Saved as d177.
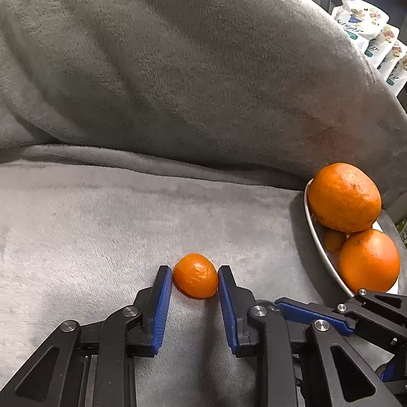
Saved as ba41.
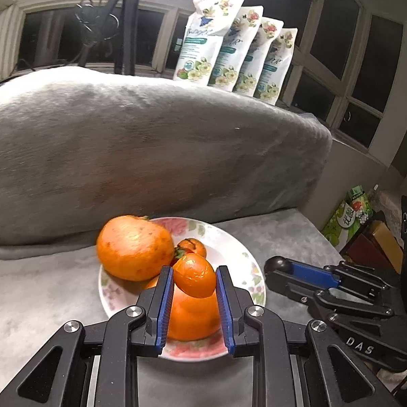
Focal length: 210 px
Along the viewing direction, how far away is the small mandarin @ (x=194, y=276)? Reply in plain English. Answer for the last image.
The distance from the camera to the small mandarin @ (x=194, y=276) is 11.4 cm.
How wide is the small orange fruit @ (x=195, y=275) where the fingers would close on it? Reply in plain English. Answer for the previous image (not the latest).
The width of the small orange fruit @ (x=195, y=275) is 3.0 cm.
